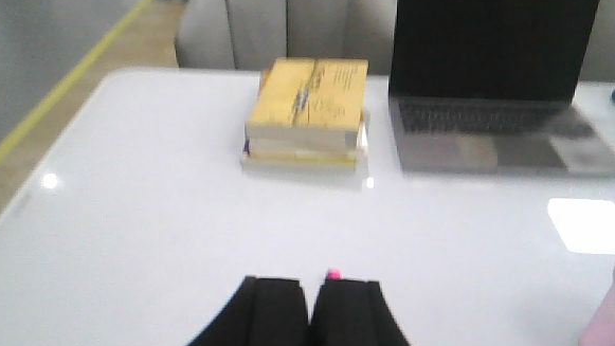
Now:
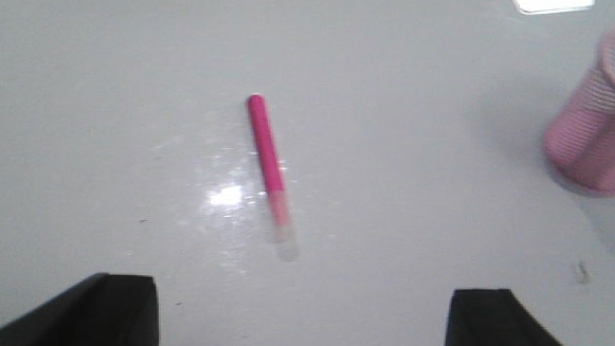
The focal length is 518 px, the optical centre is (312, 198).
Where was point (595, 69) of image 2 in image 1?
[614, 289]
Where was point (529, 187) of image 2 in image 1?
out of view
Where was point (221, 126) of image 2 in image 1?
hidden
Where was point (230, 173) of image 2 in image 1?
hidden
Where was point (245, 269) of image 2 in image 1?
out of view
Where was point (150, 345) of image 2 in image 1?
on the gripper
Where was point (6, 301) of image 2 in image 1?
out of view
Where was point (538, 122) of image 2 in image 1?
[574, 329]
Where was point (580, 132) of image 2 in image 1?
[608, 338]
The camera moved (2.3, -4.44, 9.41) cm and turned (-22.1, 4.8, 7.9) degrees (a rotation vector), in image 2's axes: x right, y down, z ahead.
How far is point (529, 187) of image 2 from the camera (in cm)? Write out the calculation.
In image 1: out of view, so can't triangulate
Depth ≈ 39.7 cm
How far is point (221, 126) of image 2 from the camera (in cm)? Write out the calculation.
In image 1: hidden, so can't triangulate
Depth ≈ 42.5 cm
